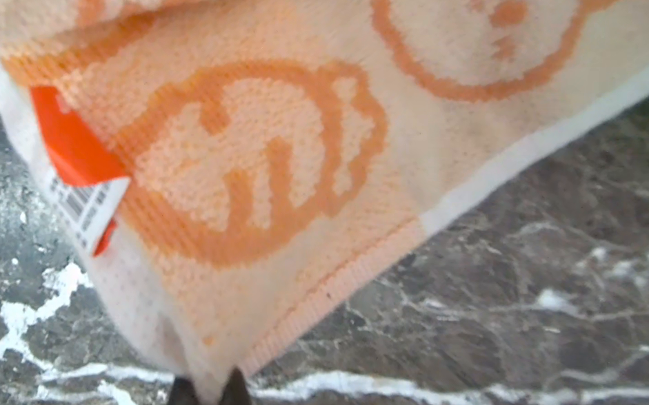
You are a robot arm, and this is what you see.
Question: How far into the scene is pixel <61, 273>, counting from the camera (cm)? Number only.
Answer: 13.6

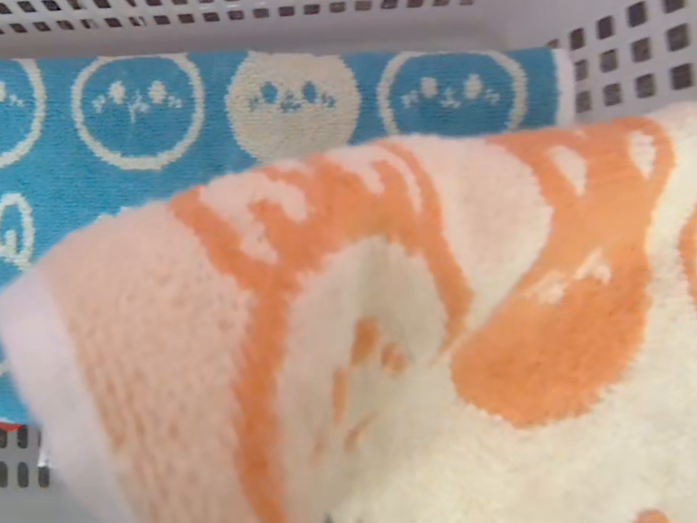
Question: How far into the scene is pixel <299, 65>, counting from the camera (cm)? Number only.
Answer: 22.4

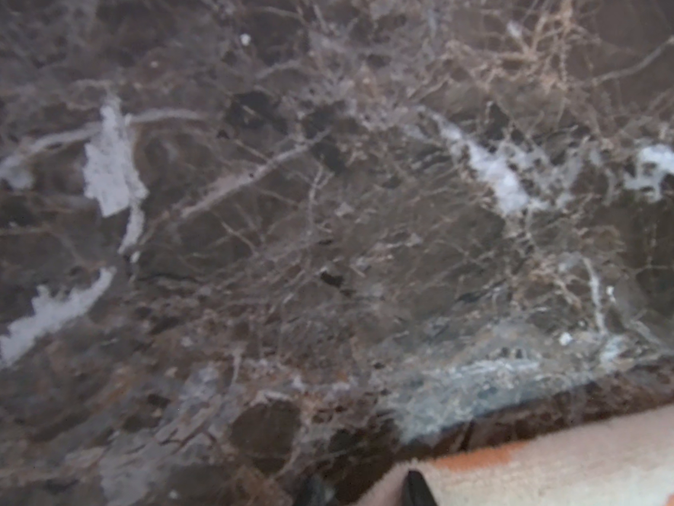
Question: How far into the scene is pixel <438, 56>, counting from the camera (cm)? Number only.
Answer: 9.0

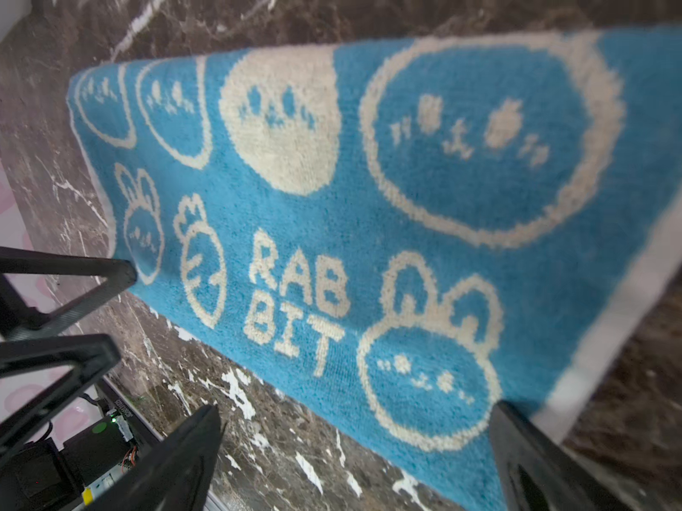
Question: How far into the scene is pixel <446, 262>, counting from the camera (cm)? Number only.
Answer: 8.8

